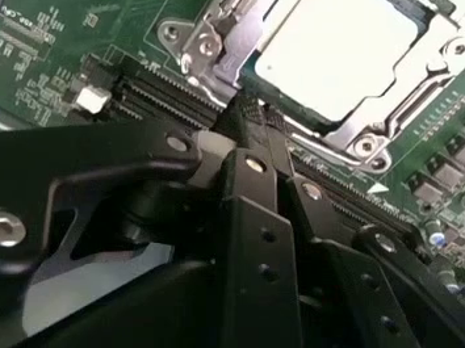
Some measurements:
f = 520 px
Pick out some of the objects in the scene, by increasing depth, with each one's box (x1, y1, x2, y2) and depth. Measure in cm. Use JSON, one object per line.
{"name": "black memory slot", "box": [294, 156, 415, 235], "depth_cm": 21.3}
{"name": "cylindrical capacitor", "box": [424, 219, 447, 248], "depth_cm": 21.3}
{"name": "cylindrical capacitor", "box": [436, 268, 461, 294], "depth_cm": 23.0}

